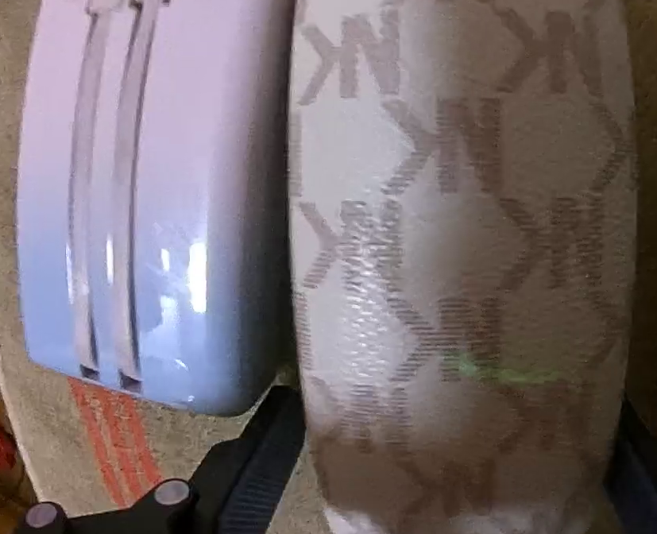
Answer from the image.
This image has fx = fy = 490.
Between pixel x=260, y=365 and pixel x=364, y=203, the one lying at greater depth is pixel x=260, y=365.
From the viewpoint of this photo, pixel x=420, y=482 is 0.084 m away.
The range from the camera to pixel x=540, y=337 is 0.073 m.
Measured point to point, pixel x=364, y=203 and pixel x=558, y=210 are 0.031 m apart.
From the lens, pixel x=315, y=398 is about 0.089 m away.
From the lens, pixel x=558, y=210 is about 0.069 m away.
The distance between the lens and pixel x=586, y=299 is 0.071 m.
